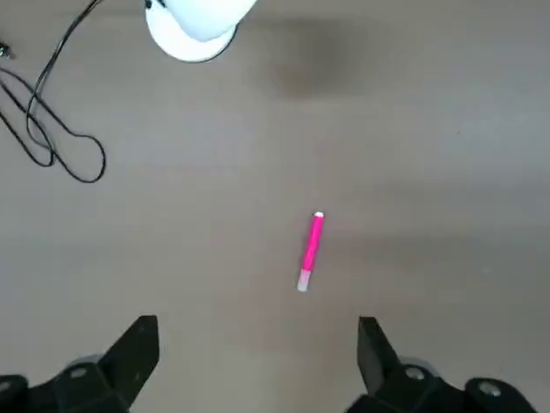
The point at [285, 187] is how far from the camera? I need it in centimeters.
54.4 cm

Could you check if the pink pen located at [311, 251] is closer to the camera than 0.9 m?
yep

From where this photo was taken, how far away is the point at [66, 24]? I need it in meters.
0.535 m

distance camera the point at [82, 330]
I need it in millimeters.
601 mm

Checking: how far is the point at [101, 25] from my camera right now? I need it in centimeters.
53.2 cm

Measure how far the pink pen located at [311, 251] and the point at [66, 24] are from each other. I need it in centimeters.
52.5 cm

